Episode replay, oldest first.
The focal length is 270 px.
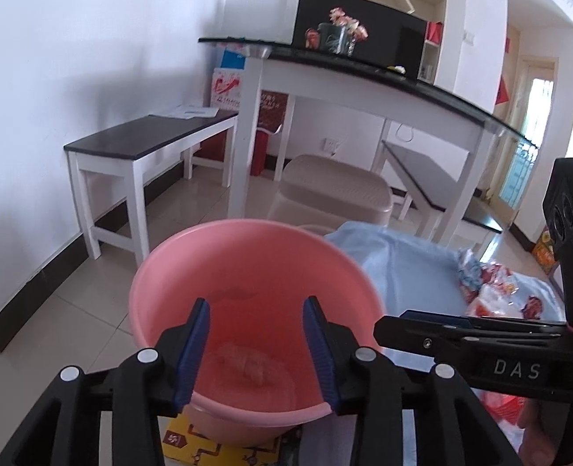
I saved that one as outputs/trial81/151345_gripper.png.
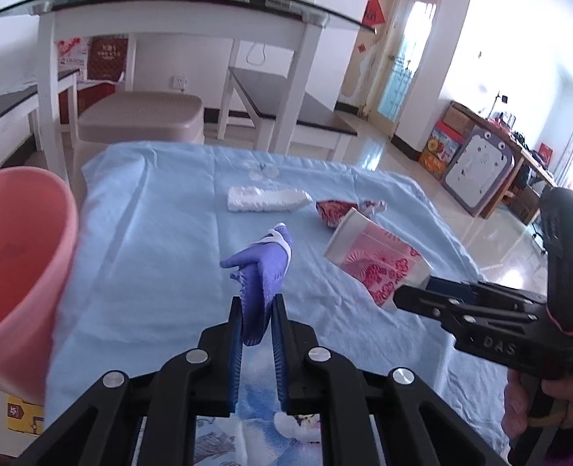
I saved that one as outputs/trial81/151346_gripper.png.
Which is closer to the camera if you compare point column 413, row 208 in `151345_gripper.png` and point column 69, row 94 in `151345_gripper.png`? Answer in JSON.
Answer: {"answer": "point column 69, row 94 in `151345_gripper.png`"}
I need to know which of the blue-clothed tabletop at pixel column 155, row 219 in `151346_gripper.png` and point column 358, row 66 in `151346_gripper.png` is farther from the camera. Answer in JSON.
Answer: {"answer": "point column 358, row 66 in `151346_gripper.png`"}
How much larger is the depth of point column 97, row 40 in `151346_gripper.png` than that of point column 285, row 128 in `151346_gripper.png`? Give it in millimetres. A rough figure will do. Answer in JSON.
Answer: {"answer_mm": 306}
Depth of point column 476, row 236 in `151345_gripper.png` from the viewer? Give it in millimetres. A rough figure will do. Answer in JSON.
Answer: {"answer_mm": 743}
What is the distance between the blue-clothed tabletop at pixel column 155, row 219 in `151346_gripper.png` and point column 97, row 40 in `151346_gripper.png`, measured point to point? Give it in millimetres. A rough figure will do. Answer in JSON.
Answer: {"answer_mm": 1584}
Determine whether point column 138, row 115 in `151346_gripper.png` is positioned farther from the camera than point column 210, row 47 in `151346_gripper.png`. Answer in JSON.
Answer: {"answer": false}
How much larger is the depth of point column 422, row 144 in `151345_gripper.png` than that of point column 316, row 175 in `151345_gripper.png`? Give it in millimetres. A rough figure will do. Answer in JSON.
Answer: {"answer_mm": 993}
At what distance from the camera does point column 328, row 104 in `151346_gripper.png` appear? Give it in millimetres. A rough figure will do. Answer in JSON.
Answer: {"answer_mm": 1886}
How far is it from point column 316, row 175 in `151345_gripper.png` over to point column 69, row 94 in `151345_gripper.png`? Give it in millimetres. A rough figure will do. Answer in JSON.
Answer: {"answer_mm": 797}
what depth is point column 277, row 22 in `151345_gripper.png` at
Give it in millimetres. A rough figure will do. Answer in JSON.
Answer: {"answer_mm": 1382}
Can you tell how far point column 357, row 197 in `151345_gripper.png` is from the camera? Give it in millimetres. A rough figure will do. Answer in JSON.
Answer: {"answer_mm": 580}
